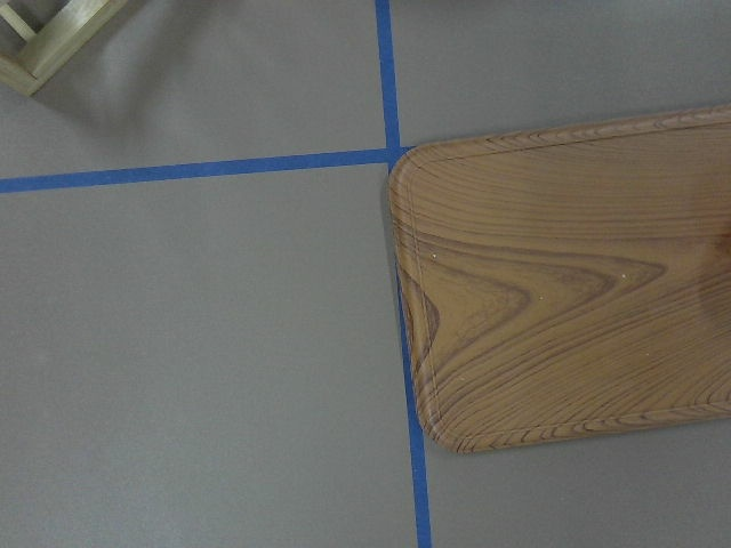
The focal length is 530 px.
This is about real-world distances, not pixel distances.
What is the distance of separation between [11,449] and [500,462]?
352 mm

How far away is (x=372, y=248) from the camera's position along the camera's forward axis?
1.244 feet

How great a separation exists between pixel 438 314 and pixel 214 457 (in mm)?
190

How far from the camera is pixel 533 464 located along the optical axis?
0.379 metres

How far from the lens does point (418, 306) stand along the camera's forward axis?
370mm

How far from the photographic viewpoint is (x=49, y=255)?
381 mm

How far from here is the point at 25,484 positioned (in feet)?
1.254

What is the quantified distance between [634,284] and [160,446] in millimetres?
354

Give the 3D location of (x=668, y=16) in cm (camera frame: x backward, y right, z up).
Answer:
(-37.6, 21.6, 18.6)

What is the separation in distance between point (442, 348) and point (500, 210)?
104 millimetres

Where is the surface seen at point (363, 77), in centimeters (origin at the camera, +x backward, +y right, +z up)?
(-37.9, -0.2, 14.3)

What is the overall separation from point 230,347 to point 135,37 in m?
0.232

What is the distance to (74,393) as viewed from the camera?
38.2cm

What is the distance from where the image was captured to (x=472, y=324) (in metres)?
0.370

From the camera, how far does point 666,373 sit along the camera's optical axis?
0.370m

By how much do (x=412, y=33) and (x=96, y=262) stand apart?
279 mm

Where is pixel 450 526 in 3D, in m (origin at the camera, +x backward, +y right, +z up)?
(-0.380, 0.060, -0.179)

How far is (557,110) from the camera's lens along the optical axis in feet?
1.237
